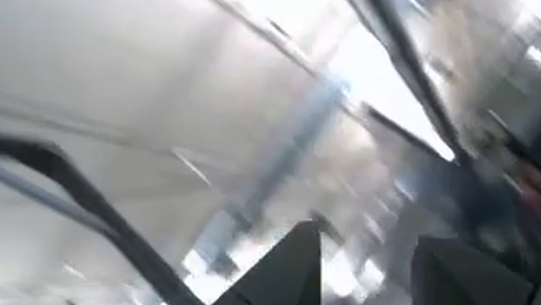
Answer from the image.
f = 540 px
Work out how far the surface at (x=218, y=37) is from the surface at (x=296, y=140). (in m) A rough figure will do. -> 0.82 m.
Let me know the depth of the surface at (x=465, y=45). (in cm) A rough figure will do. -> 301 cm.
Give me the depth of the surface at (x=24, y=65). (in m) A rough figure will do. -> 1.93 m.
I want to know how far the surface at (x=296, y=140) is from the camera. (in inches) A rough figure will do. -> 116 in.
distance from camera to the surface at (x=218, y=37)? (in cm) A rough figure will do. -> 235 cm.
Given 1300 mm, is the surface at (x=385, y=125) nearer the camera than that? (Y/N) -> N.
